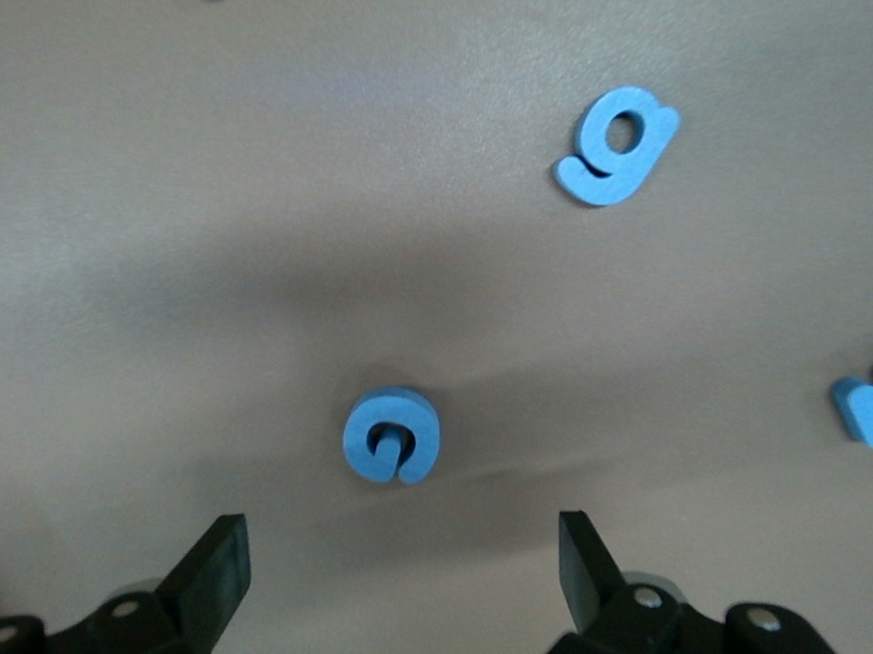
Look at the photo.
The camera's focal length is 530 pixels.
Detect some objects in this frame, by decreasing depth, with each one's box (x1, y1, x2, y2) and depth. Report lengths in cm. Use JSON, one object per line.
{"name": "blue plastic piece", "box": [344, 387, 441, 484], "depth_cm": 17.8}
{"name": "blue plastic piece", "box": [554, 86, 681, 206], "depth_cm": 15.3}

